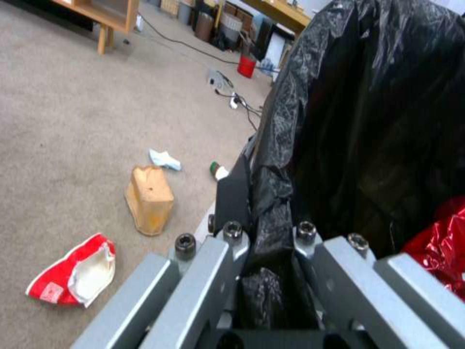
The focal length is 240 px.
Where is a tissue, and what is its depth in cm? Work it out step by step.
Location: (165, 159)
Endpoints: (148, 155), (180, 163)
Apparent size = sqrt((180 - 148)^2 + (163 - 155)^2) = 33 px
True size ≈ 12.1 cm
Distance = focal length * true size / apparent size = 240 * 12.1 / 33 = 88.0 cm
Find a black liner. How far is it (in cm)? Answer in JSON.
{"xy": [378, 121], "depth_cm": 18.6}
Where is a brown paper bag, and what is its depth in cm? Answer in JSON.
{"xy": [149, 198], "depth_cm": 64.9}
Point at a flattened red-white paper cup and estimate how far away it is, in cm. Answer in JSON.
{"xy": [72, 272], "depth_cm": 45.2}
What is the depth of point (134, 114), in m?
1.109
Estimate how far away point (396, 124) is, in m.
0.190
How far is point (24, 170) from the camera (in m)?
0.641
